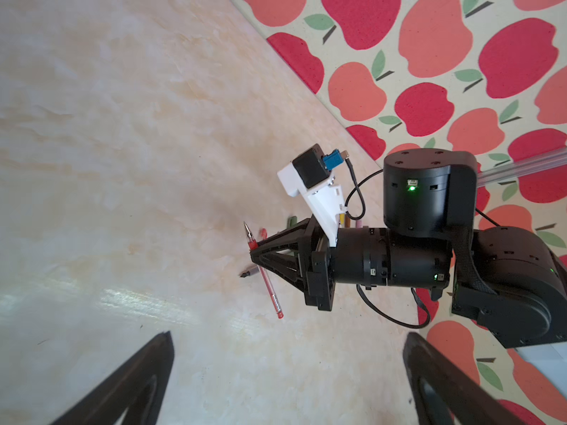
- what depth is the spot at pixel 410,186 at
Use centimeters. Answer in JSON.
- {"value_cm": 19.2}
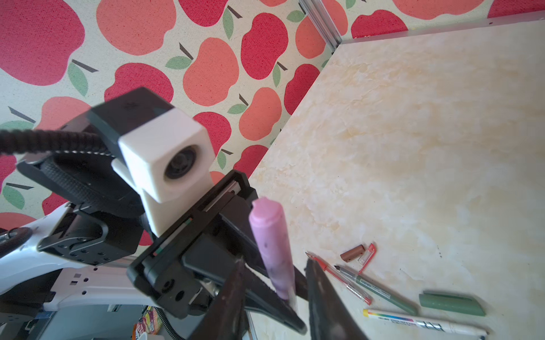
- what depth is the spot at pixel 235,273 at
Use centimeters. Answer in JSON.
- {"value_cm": 8.0}
